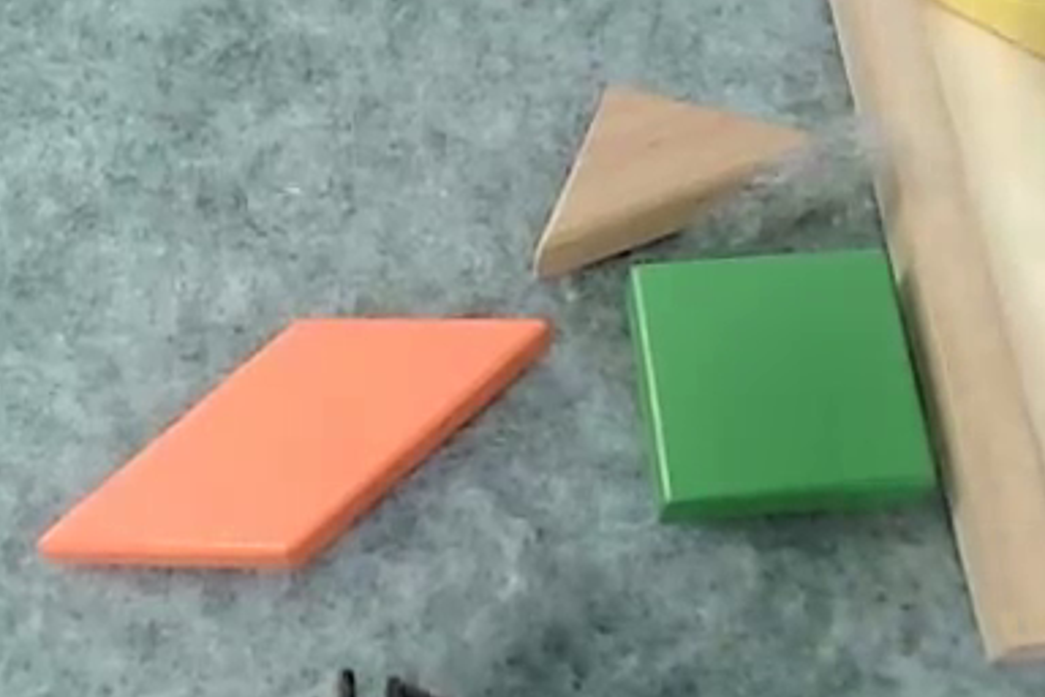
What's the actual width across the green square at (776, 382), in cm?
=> 3.4
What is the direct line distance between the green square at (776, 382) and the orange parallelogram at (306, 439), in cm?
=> 6.0
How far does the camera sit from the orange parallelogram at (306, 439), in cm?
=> 15.8
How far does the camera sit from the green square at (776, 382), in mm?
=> 154
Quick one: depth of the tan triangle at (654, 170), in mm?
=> 173
